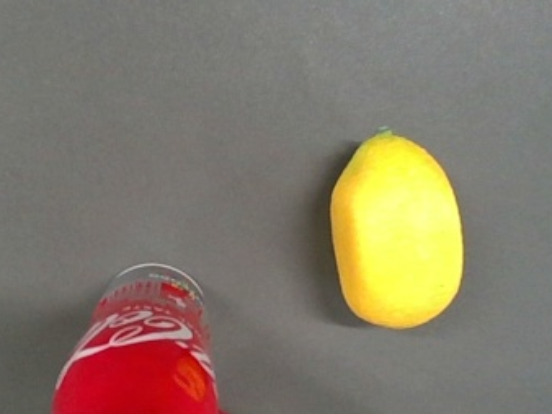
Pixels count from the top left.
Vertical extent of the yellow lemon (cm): 4.8
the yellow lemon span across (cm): 5.0
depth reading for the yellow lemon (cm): 24.9
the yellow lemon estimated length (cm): 8.2
